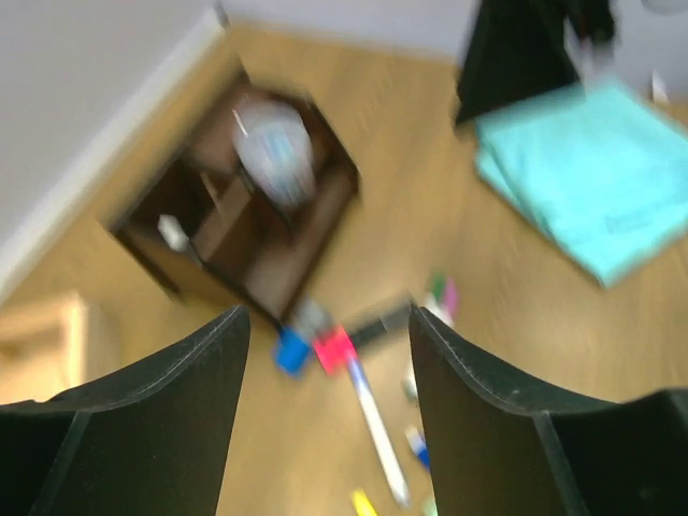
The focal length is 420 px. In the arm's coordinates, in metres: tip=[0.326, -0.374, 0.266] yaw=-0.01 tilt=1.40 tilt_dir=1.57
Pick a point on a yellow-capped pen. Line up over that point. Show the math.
Yellow-capped pen: pixel (359, 495)
Where the gripper would land: (366, 429)
Error right in the image: about -0.007 m
Error up in the image: about -0.050 m
Image right, in the arm's axes = (cos(yaw), sin(yaw)) = (cos(-0.01), sin(-0.01)) = (1.000, -0.010)
Image up, in the arm's axes = (-sin(yaw), cos(yaw)) = (0.010, 1.000)
Move = error right * image right + error up * image up = -0.007 * (1.000, -0.010) + (-0.050) * (0.010, 1.000) = (-0.007, -0.050) m
New position = tip + move = (0.326, -0.374) + (-0.007, -0.050) = (0.319, -0.424) m
Distance to move = sqrt((-0.007)^2 + (-0.050)^2) = 0.050 m
Lined up before the move (within 0.02 m)? 0.050 >= 0.02, so no
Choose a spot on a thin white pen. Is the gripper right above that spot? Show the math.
Thin white pen: pixel (383, 445)
Where the gripper would land: (366, 429)
Error right in the image: about 0.014 m
Error up in the image: about -0.014 m
Image right, in the arm's axes = (cos(yaw), sin(yaw)) = (cos(-0.01), sin(-0.01)) = (1.000, -0.010)
Image up, in the arm's axes = (-sin(yaw), cos(yaw)) = (0.010, 1.000)
Move = error right * image right + error up * image up = 0.014 * (1.000, -0.010) + (-0.014) * (0.010, 1.000) = (0.014, -0.014) m
New position = tip + move = (0.326, -0.374) + (0.014, -0.014) = (0.340, -0.388) m
Distance to move = sqrt(0.014^2 + (-0.014)^2) = 0.01980 m
Lined up (within 0.02 m)? 0.01980 < 0.02, so yes
